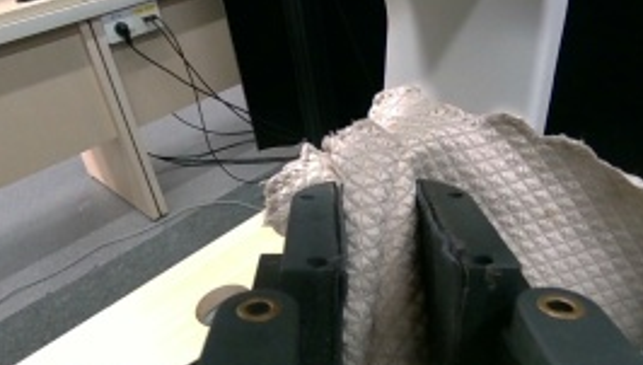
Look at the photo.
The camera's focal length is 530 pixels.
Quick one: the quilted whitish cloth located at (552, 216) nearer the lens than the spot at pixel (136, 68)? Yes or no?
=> yes
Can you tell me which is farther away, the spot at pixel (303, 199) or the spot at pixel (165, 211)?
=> spot at pixel (165, 211)
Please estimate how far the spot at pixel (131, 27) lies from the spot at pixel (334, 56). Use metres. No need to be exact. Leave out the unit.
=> 0.6
